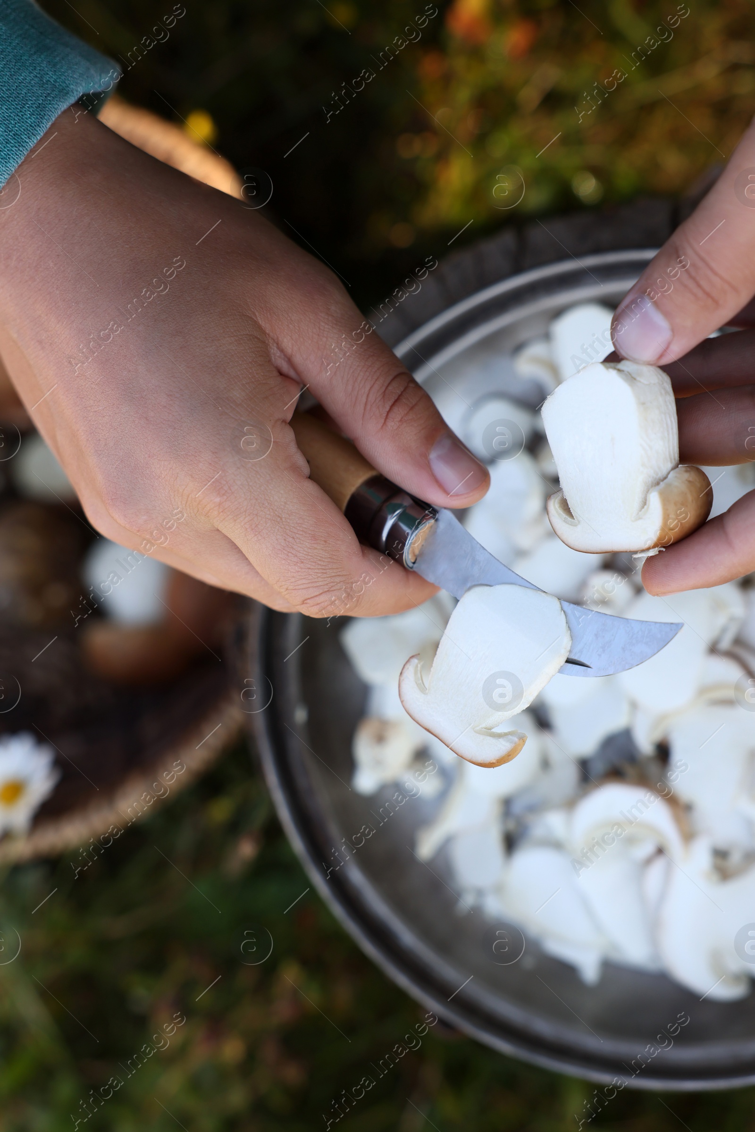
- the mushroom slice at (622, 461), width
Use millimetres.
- 27 millimeters
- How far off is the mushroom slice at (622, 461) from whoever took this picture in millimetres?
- 224 millimeters
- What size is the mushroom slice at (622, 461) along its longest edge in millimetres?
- 42 millimeters
